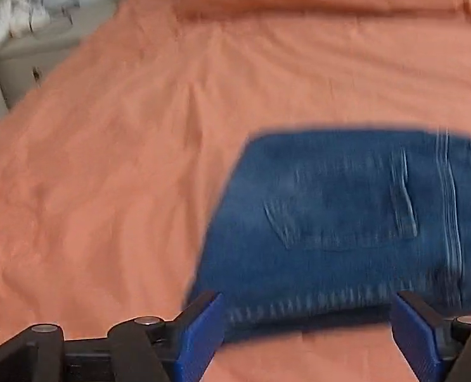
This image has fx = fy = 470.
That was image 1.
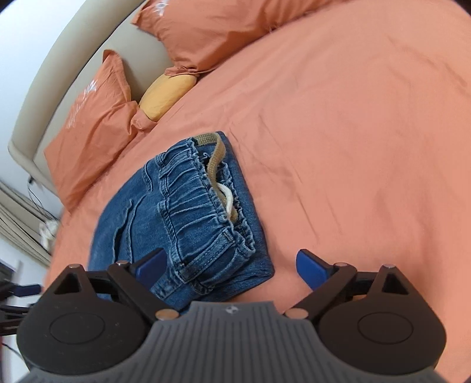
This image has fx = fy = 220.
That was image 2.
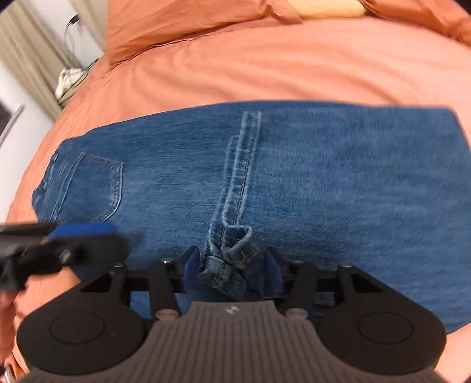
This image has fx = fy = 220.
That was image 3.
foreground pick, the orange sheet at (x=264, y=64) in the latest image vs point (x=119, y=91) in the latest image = The orange sheet at (x=264, y=64) in the latest image.
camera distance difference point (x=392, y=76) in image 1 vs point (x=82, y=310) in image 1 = 273 millimetres.
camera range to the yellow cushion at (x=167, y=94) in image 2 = 601 millimetres.
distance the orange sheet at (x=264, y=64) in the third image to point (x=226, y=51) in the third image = 122 millimetres.
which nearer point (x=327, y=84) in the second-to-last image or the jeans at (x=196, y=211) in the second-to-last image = The jeans at (x=196, y=211) in the second-to-last image.
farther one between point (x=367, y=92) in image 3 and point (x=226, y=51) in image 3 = Point (x=226, y=51) in image 3.
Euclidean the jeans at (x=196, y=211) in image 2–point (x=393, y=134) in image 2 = 207 millimetres.
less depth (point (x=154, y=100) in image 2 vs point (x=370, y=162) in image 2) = Point (x=370, y=162) in image 2.
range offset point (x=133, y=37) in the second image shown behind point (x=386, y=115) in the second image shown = 438 millimetres.
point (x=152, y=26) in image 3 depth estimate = 456 millimetres.
